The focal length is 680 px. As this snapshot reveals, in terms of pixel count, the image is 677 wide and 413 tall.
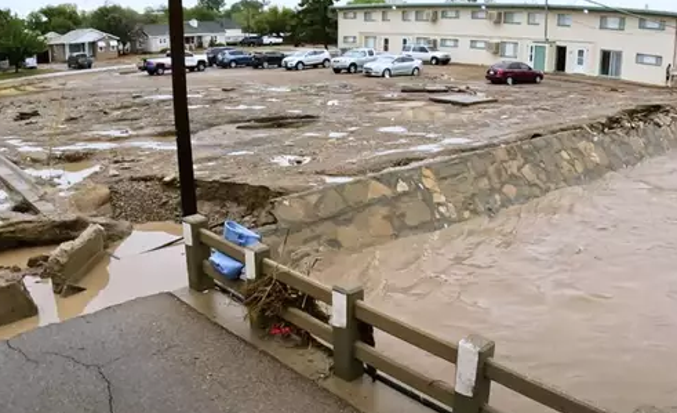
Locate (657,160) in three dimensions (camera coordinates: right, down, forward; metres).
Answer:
(9.91, -1.40, 21.81)

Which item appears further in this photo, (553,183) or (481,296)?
(553,183)

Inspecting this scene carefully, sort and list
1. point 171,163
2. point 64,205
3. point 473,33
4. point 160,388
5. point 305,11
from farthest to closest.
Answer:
point 305,11, point 473,33, point 171,163, point 64,205, point 160,388

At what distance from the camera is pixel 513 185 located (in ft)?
54.3

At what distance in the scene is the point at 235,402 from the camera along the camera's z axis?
558cm

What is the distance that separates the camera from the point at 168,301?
7748 millimetres

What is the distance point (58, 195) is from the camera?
13.8 m

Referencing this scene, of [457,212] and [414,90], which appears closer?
[457,212]

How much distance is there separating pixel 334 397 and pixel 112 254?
6.11 meters

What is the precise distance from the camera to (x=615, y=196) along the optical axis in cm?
1750

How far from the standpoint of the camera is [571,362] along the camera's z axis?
839cm

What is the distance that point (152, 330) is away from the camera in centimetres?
697

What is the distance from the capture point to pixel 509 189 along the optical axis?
1636cm

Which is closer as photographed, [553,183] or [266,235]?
[266,235]

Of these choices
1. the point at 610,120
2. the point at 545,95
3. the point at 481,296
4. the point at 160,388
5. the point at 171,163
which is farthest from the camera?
the point at 545,95

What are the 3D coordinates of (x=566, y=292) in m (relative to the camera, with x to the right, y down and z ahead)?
(3.59, 1.36, 10.92)

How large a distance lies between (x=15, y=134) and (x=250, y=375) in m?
19.6

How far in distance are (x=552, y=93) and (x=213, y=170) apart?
888 inches

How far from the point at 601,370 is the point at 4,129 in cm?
2208

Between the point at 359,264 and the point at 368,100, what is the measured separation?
18.4 meters

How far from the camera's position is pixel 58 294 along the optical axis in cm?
874

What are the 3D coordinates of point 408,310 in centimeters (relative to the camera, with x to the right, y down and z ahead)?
(103, 152, 1000)

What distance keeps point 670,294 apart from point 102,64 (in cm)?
6125
